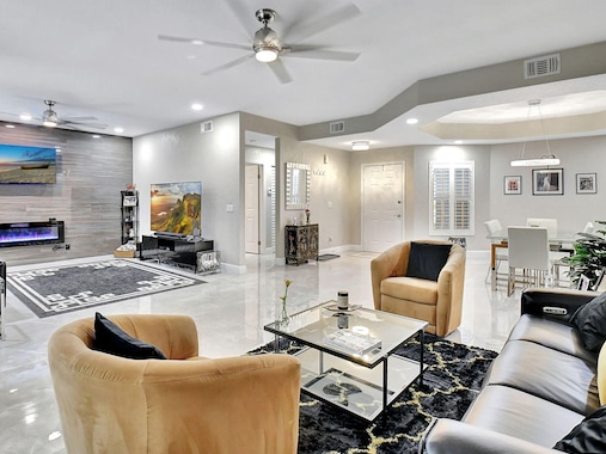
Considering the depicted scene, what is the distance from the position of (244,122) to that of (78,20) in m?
3.41

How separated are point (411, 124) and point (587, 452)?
18.8 ft

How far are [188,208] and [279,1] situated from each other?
486 centimetres

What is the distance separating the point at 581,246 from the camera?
3.47 m

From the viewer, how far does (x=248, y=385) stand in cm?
121

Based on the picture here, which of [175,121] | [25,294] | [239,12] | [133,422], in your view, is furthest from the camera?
[175,121]

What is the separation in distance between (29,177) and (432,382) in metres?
7.57

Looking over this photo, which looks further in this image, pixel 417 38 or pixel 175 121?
pixel 175 121

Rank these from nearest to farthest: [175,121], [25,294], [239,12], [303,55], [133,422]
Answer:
[133,422]
[239,12]
[303,55]
[25,294]
[175,121]

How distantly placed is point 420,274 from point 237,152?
12.1 ft

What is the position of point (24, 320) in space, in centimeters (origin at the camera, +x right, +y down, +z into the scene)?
(-295, 99, 364)

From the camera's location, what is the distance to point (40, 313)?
386cm

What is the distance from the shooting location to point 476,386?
2.54 m

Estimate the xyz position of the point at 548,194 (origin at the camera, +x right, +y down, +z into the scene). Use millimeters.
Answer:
(5016, -681, 7933)

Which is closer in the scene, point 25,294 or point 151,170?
point 25,294

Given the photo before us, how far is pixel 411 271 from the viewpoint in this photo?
397cm

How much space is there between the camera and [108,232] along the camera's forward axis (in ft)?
25.7

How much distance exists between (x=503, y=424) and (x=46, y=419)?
92.6 inches

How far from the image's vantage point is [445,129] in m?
7.59

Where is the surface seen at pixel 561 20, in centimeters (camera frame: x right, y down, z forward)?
(217, -175, 326)

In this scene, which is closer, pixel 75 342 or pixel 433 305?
pixel 75 342

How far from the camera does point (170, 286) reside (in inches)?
205

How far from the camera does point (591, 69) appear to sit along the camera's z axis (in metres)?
3.82
